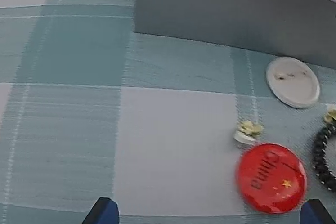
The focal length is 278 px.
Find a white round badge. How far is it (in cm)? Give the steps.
Pixel: (293, 81)
Endpoints: (271, 61), (314, 104)
Size in the image = √((314 - 271)² + (104 - 61)²) = 61 px
Physical size ≈ 4.3 cm
Distance from the camera = focal length × physical size / size in the image = 278 × 4.3 / 61 = 19.6 cm
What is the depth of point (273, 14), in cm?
15.8
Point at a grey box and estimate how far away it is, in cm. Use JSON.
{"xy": [253, 16], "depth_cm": 16.1}
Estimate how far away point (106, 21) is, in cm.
17.5
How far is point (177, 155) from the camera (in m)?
0.150
